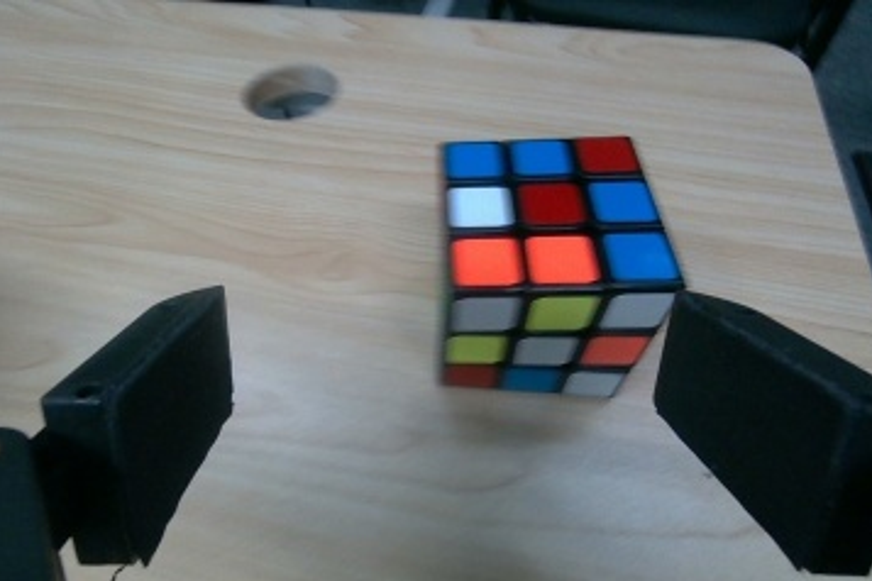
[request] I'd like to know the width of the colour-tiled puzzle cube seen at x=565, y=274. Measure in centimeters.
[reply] 5.6 centimeters
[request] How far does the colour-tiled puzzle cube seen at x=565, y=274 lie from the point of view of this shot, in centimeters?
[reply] 13.1 centimeters
